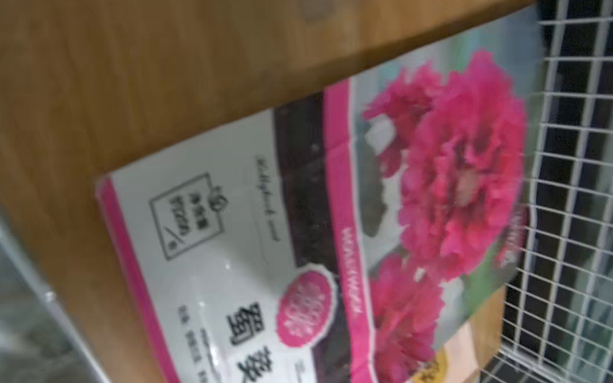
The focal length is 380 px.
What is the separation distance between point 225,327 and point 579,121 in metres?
0.172

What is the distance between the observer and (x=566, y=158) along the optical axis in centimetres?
20.2

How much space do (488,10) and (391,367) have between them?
0.134m

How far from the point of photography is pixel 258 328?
0.121m

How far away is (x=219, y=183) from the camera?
98mm

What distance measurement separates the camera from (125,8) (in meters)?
0.071

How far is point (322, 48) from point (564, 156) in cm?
14.6

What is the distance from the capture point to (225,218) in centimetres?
10.2

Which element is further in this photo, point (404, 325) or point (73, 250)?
point (404, 325)

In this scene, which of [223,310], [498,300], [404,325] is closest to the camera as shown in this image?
[223,310]

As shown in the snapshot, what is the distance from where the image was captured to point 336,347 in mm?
147

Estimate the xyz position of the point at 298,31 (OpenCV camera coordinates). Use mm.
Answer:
(-3, -38, 101)

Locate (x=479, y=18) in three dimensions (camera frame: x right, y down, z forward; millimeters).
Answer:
(57, -55, 149)

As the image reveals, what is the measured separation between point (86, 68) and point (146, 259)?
0.044 meters

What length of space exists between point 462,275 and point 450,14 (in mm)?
109

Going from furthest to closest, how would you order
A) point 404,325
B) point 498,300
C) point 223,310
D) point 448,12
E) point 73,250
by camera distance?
point 498,300 → point 404,325 → point 448,12 → point 223,310 → point 73,250

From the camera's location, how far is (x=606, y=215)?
206mm

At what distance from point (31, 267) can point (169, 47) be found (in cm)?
5.5

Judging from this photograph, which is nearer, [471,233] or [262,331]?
[262,331]

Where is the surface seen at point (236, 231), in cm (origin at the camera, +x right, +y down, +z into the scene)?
(-2.0, 1.1, 10.6)

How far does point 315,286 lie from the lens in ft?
0.428

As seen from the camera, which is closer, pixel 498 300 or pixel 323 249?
pixel 323 249

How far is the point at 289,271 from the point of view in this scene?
0.399 feet
